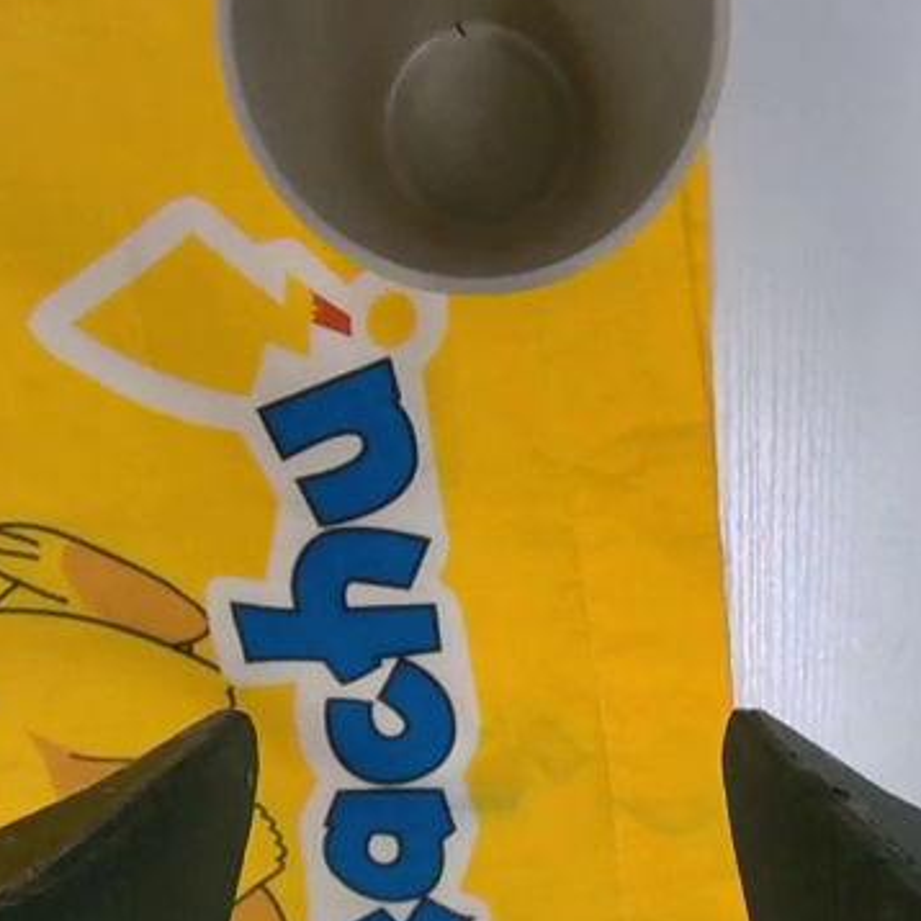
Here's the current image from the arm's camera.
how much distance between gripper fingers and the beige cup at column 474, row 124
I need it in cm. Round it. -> Roughly 20 cm
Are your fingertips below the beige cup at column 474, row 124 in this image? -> Yes
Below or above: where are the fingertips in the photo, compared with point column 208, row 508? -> Below
